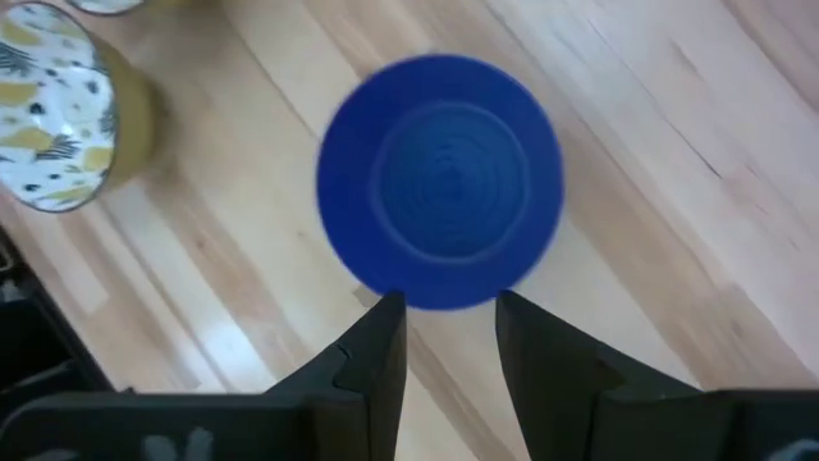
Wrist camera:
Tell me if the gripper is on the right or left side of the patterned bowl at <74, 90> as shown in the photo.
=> Right.
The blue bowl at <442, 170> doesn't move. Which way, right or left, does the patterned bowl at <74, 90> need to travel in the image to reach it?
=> Right.
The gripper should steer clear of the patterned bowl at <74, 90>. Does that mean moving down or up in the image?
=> Down.
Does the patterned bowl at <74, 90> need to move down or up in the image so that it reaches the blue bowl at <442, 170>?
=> Down.
